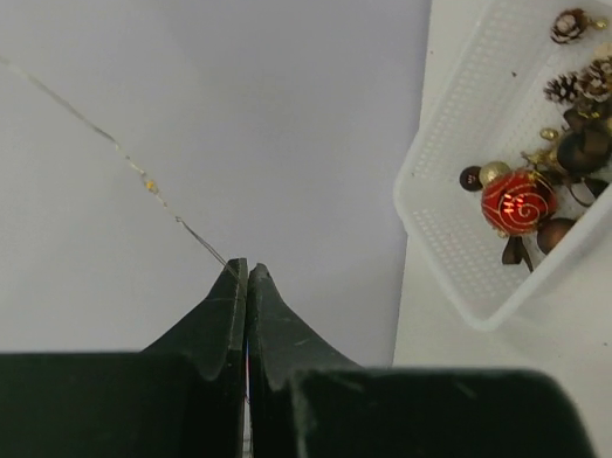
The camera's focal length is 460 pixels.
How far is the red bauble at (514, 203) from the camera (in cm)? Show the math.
Actual span ≈ 7.3 cm
Endpoints: (492, 225), (542, 178)
Span in pixels = √((542 - 492)² + (225 - 178)²) = 69 px
Distance = focal length · actual span / span in pixels = 460 · 7.3 / 69 = 48.7 cm
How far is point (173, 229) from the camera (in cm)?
73.9
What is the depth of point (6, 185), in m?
0.671
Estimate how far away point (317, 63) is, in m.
0.753
